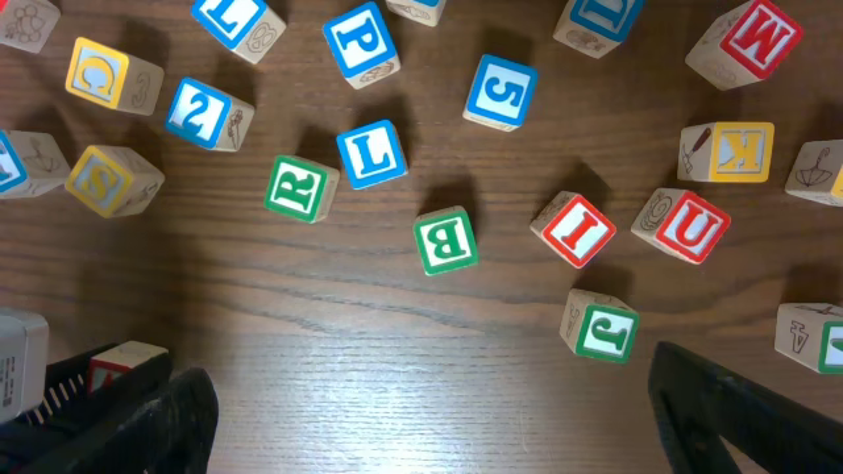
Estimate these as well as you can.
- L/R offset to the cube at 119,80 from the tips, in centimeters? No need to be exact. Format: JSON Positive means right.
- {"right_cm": -16}
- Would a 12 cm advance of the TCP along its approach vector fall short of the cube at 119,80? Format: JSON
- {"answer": true}
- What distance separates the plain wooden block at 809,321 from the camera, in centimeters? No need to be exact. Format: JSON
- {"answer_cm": 24}
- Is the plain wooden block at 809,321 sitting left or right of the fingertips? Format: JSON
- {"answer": "right"}
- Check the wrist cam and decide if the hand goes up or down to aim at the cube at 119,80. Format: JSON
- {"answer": "up"}
